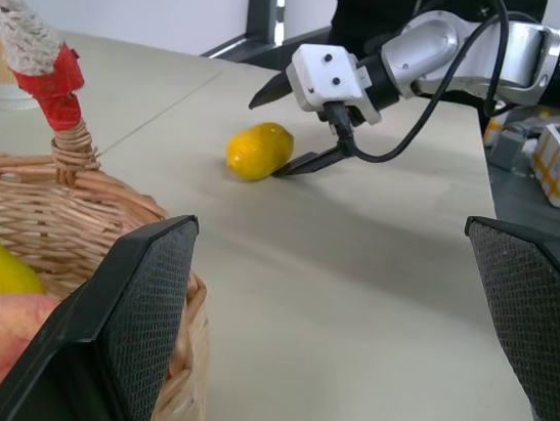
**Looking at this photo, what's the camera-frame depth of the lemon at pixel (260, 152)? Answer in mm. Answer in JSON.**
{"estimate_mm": 369}

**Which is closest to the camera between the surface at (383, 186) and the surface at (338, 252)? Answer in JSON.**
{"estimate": "surface at (338, 252)"}

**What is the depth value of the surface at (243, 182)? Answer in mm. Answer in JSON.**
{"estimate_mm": 383}

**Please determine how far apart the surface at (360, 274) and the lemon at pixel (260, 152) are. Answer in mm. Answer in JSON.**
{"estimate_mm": 146}

